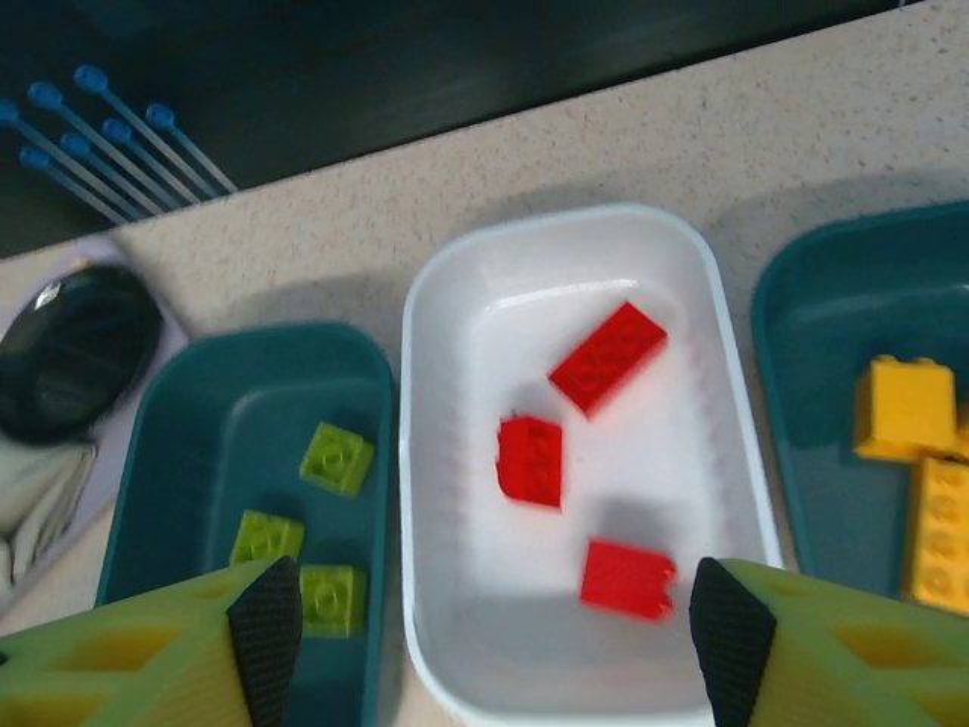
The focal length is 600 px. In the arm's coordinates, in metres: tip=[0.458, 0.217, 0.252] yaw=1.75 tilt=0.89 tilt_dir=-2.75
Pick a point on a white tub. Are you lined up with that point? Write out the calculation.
White tub: pixel (665, 471)
Where the gripper would land if lowered straight down: (606, 609)
Offset right in the picture ≈ 0.035 m
Offset up in the picture ≈ 0.070 m
Picture right, in the arm's axes = (cos(yaw), sin(yaw)) = (cos(1.75), sin(1.75)) = (-0.178, 0.984)
Picture up, in the arm's axes = (-sin(yaw), cos(yaw)) = (-0.984, -0.178)
Move = offset right × picture right + offset up × picture up = 0.035 × (-0.178, 0.984) + 0.070 × (-0.984, -0.178) = (-0.075, 0.022) m
Goal = tip + move = (0.458, 0.217) + (-0.075, 0.022) = (0.383, 0.239) m
Distance to move = √((-0.075)² + 0.022²) = 0.078 m
Lined up (within 0.02 m)? 0.078 ≥ 0.02, so no
